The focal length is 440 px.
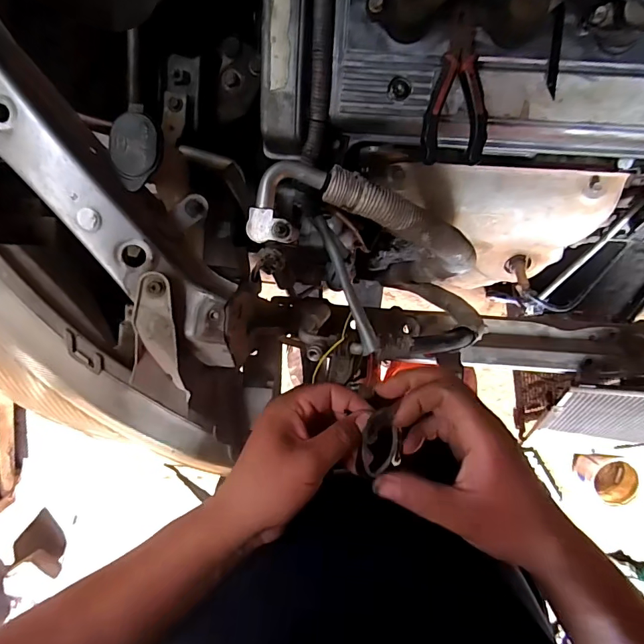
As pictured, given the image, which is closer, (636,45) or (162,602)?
(162,602)

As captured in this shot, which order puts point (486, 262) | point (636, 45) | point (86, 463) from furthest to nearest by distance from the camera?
point (86, 463)
point (486, 262)
point (636, 45)

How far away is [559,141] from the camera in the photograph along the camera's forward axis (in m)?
0.418

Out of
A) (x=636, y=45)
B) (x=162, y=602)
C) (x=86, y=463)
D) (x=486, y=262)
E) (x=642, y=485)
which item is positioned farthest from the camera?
(x=86, y=463)

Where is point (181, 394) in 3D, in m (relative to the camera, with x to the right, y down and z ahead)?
(-0.135, 0.070, 0.417)

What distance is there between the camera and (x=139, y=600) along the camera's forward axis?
0.307m

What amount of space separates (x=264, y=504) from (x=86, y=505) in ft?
4.982

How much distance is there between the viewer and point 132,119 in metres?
0.349

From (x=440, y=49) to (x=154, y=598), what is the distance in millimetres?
485

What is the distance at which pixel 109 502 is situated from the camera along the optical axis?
1542 mm

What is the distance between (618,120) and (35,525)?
1879mm

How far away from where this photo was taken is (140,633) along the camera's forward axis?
1.012 feet

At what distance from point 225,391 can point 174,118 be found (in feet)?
0.984

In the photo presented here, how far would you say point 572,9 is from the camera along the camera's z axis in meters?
0.359

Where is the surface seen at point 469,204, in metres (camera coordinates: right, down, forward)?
(0.173, -0.138, 0.513)

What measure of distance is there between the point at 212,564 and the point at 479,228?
1.500ft

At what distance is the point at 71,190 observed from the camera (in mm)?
330

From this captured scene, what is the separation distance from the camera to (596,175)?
19.35 inches

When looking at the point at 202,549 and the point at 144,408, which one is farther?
the point at 144,408

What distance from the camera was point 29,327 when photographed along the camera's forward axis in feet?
1.157

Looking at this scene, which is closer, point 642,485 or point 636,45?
point 636,45

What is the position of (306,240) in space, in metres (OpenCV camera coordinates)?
(-0.019, -0.100, 0.534)

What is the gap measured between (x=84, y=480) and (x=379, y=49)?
1.644 m
